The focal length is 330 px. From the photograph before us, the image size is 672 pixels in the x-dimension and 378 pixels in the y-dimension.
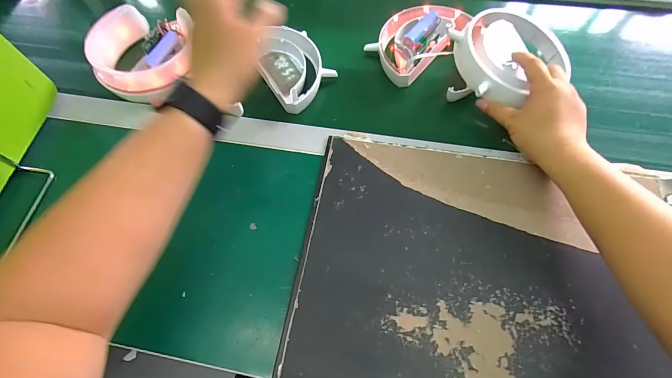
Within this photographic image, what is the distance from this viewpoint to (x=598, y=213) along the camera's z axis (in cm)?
29.5

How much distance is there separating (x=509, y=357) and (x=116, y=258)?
357 millimetres

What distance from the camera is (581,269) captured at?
1.104 ft

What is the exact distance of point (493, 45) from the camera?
41.5 centimetres

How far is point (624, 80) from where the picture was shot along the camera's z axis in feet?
1.48

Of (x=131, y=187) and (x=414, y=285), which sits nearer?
(x=131, y=187)

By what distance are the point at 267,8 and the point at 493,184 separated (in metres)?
0.31

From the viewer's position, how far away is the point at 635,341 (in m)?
0.30

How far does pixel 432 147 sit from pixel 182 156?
0.28 metres

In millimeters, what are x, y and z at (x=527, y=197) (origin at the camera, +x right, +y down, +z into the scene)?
(214, 10, 371)

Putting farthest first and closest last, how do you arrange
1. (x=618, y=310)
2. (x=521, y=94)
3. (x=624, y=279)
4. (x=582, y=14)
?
(x=582, y=14)
(x=521, y=94)
(x=618, y=310)
(x=624, y=279)

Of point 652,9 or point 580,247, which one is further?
point 652,9

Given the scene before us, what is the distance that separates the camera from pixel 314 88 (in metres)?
0.45

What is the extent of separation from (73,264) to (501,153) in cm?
43.9

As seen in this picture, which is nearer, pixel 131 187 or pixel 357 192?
pixel 131 187

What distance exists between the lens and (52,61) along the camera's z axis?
0.56m

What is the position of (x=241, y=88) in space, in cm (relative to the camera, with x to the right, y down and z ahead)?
(-9.4, -10.0, 32.9)

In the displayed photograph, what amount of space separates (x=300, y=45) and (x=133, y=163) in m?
0.30

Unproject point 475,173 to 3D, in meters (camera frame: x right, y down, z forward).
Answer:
(0.163, -0.018, 0.388)

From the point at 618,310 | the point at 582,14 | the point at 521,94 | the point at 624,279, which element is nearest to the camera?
the point at 624,279

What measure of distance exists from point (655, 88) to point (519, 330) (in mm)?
395

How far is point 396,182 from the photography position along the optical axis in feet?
1.27

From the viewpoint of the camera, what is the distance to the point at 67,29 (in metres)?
0.66
